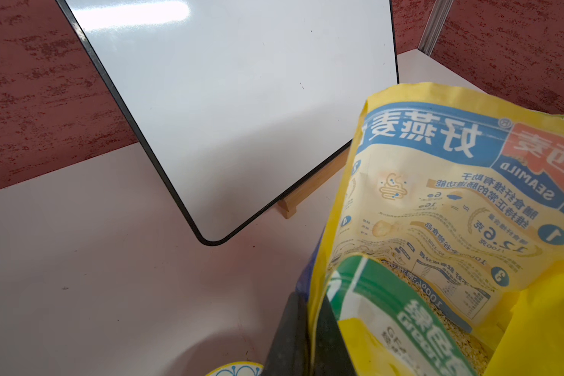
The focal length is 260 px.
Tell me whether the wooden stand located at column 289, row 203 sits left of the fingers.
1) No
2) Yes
2

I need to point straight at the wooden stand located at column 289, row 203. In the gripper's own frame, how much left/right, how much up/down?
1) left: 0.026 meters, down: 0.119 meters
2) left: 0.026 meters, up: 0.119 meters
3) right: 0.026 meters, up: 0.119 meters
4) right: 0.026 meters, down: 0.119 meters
1

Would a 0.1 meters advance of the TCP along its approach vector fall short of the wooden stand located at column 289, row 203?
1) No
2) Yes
2

